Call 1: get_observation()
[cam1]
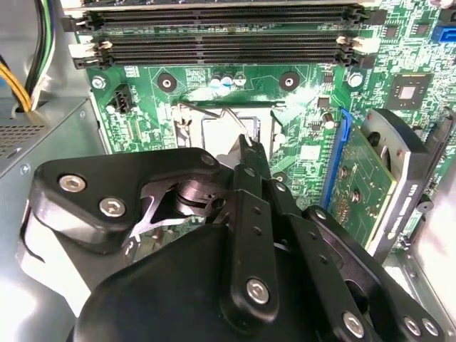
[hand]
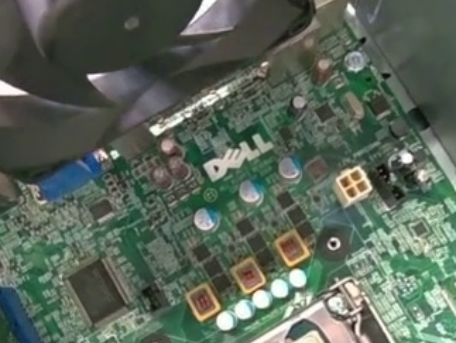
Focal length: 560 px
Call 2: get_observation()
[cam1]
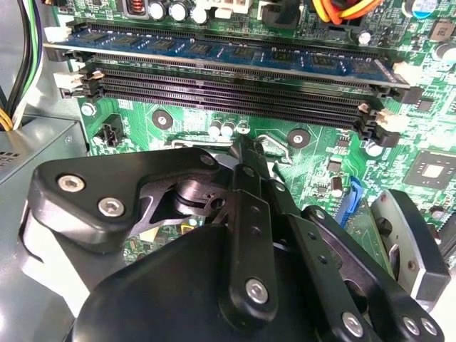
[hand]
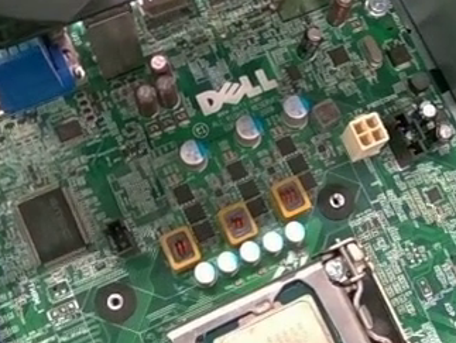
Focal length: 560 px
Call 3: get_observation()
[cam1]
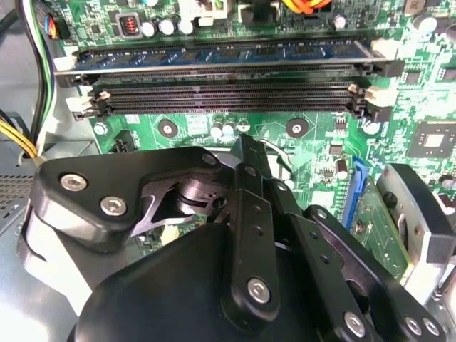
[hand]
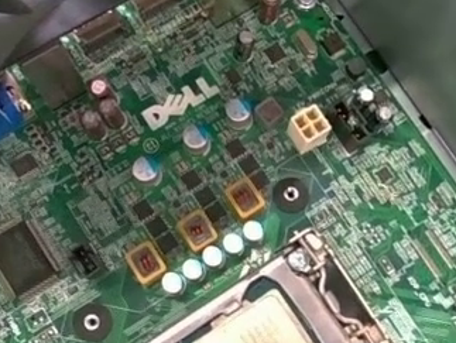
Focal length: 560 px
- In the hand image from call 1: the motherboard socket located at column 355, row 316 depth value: 19.6 cm
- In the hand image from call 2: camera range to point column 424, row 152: 17.5 cm
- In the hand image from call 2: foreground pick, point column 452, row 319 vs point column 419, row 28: point column 452, row 319
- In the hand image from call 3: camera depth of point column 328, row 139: 19.2 cm
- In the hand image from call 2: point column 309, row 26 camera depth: 19.7 cm
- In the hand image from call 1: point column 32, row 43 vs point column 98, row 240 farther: point column 98, row 240
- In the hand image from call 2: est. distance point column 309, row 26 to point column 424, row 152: 6.0 cm
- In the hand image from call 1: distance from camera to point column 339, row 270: 20.3 cm
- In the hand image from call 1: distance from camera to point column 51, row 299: 20.8 cm
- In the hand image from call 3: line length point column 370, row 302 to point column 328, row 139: 5.7 cm
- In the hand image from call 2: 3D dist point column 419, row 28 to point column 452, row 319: 10.5 cm
